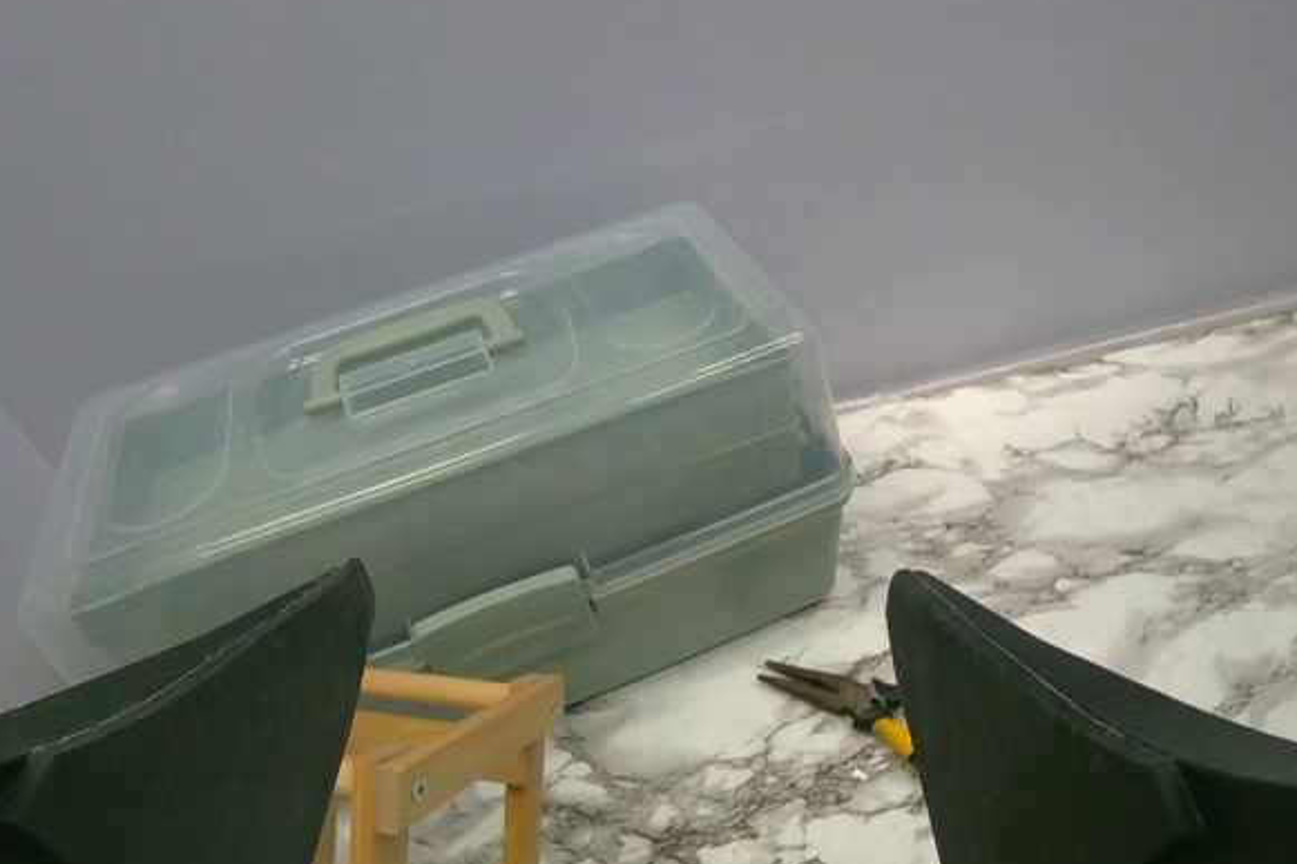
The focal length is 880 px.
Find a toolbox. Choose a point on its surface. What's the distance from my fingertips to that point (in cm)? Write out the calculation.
Where the fingertips would meet: at (628, 590), depth ~ 14.9 cm
Toolbox: at (463, 494), depth ~ 42.6 cm
Forward = object depth - fingertip depth = 42.6 - 14.9 = 27.7 cm
Right of the fingertips ~ -9.3 cm
Down from the fingertips ~ -1.2 cm
Straight-line distance = sqrt(forward**2 + right**2 + down**2) = sqrt(27.7**2 + (-9.3)**2 + (-1.2)**2) = 29.2 cm
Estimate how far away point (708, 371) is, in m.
0.44
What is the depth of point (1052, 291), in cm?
69.3
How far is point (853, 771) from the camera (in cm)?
48.9
